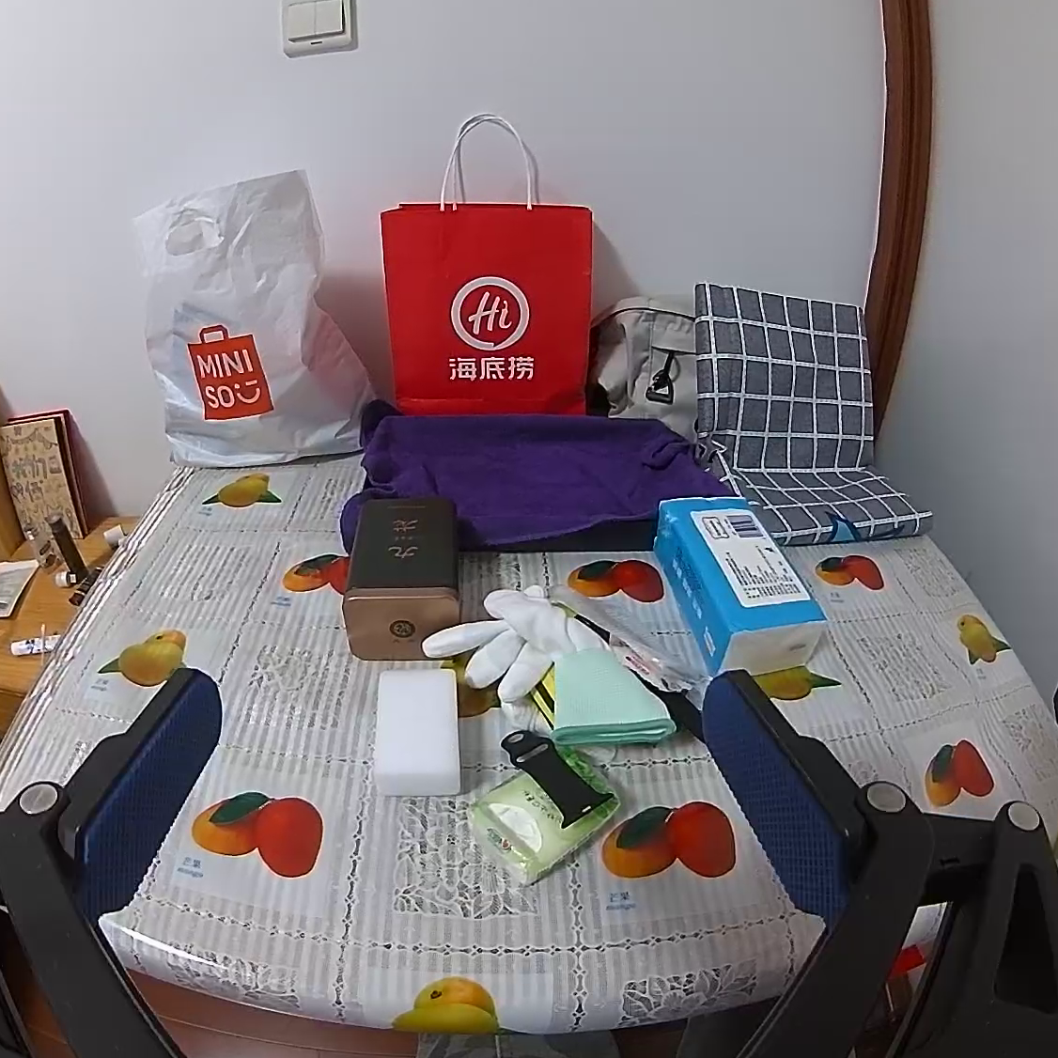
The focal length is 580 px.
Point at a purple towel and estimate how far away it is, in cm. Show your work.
Pixel: (517, 477)
Endpoints: (365, 474), (708, 474)
Size in the image = 708 - 365 = 343 px
Real size ≈ 35.5 cm
Distance from the camera = focal length * real size / size in the image = 580 * 35.5 / 343 = 60.0 cm
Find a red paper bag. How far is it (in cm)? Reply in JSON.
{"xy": [485, 287], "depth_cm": 59.8}
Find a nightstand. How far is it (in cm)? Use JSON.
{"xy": [0, 680], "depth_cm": 57.0}
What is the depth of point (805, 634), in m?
0.367
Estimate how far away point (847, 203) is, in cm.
61.9
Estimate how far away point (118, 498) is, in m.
0.873
